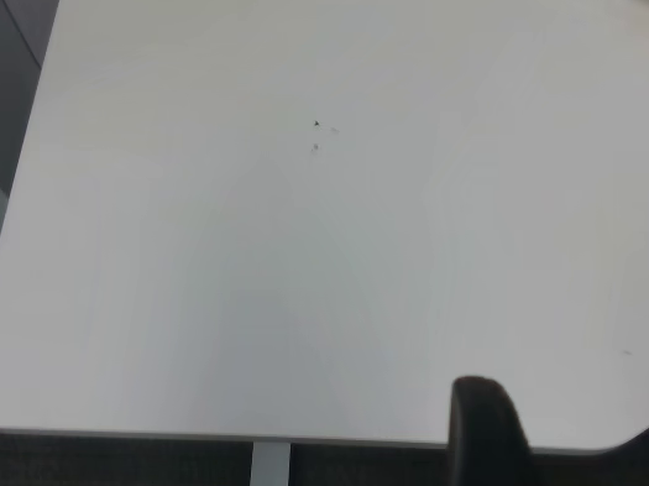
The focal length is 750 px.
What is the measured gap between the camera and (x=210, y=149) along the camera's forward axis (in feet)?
1.860

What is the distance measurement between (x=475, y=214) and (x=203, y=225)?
19.2 centimetres

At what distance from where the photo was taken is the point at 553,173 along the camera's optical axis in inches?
21.43

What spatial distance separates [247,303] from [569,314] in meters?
0.211

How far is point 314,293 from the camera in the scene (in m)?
0.509

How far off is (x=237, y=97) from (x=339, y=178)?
0.108 meters

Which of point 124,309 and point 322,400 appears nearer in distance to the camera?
point 322,400

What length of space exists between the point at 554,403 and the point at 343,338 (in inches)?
5.41

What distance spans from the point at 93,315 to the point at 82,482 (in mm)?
969

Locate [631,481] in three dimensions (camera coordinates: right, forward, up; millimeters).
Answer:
(520, 1290, -406)

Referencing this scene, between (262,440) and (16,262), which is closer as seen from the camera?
(262,440)

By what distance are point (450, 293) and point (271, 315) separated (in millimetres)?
121

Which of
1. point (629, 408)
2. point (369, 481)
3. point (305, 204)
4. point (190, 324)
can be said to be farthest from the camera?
point (369, 481)

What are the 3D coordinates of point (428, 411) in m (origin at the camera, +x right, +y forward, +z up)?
(0.065, 0.469, -0.105)

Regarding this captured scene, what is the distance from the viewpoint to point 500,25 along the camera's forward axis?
1.996 feet

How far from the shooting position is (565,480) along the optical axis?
129.6 centimetres

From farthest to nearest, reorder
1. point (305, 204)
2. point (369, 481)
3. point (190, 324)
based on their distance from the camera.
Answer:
point (369, 481)
point (305, 204)
point (190, 324)

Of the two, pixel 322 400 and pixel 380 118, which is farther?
pixel 380 118

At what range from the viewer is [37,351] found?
0.498m

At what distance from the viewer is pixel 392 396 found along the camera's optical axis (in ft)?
1.556

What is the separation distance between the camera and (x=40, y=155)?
0.570 metres

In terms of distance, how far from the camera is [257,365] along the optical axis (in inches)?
19.20

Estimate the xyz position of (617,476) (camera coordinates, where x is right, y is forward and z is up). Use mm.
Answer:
(499, 1295, -399)
